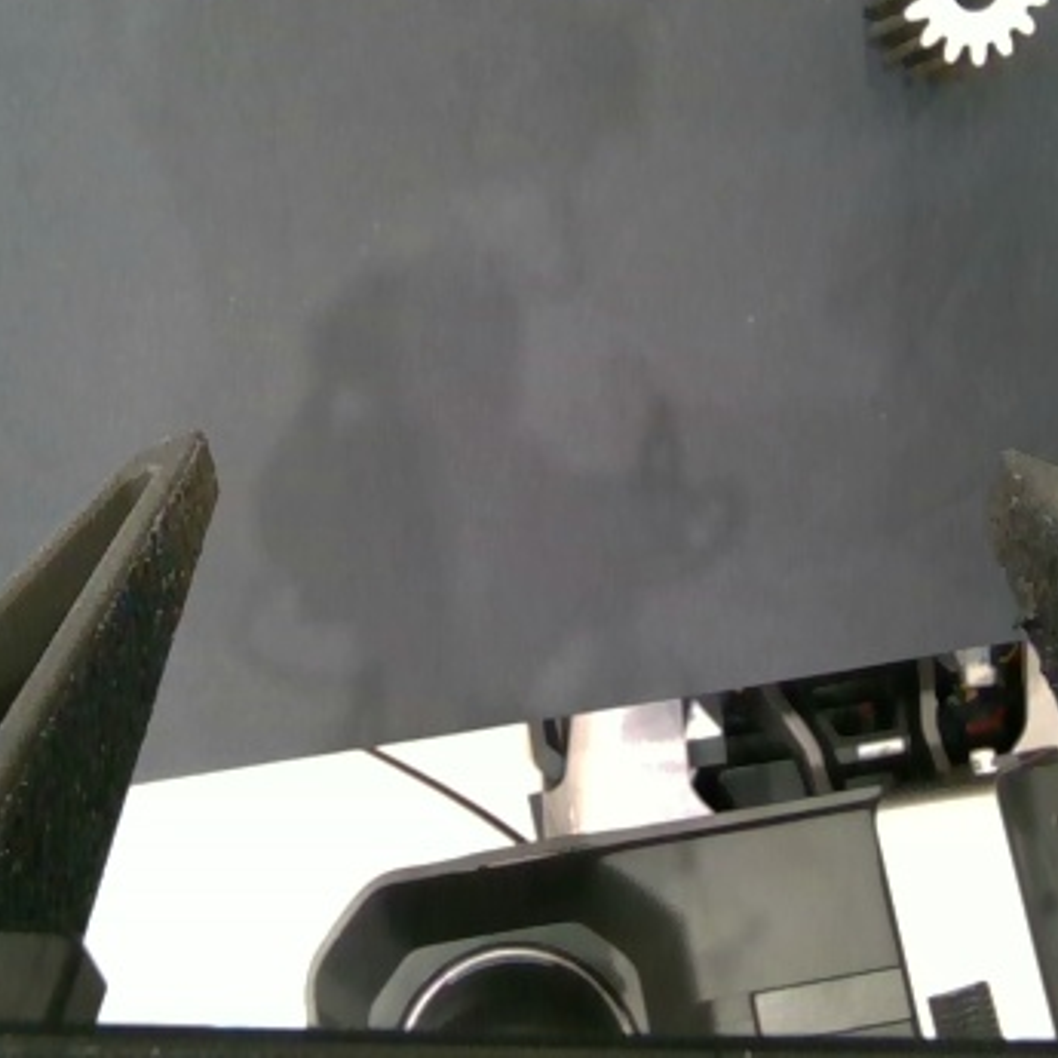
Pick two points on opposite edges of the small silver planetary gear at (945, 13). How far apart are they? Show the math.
Physical span ≈ 4.3 cm
Endpoints: (869, 13), (1031, 13)
Span in the image = 1031 − 869 = 162 px
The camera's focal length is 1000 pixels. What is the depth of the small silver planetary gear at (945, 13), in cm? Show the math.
Distance = focal length × physical span ÷ span in the image = 1000 × 4.3 ÷ 162 = 26.5 cm
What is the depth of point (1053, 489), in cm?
11.3
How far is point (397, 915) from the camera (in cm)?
38.2
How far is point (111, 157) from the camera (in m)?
0.281
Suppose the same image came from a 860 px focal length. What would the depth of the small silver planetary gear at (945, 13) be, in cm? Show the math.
Distance = focal length × physical span ÷ span in the image = 860 × 4.3 ÷ 162 = 22.8 cm
